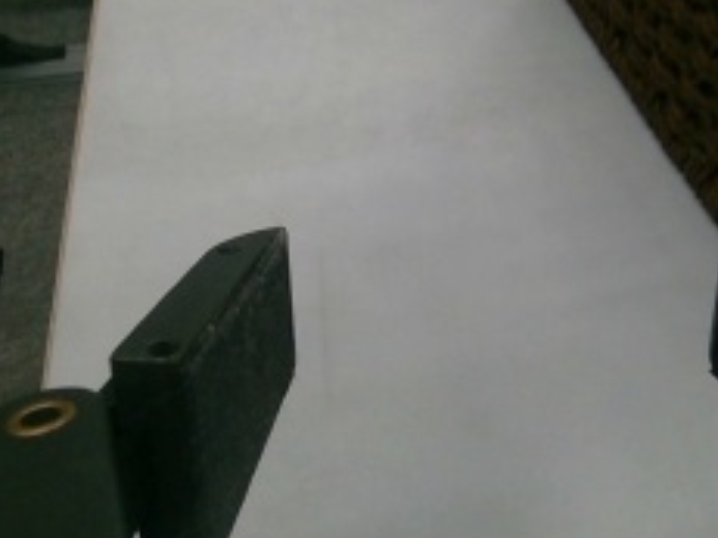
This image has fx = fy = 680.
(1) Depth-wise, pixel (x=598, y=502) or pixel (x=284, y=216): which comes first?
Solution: pixel (x=598, y=502)
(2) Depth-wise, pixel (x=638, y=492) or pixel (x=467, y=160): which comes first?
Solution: pixel (x=638, y=492)
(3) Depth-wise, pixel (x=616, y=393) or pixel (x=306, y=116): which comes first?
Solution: pixel (x=616, y=393)
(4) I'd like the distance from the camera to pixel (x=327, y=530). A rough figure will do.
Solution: 6 inches
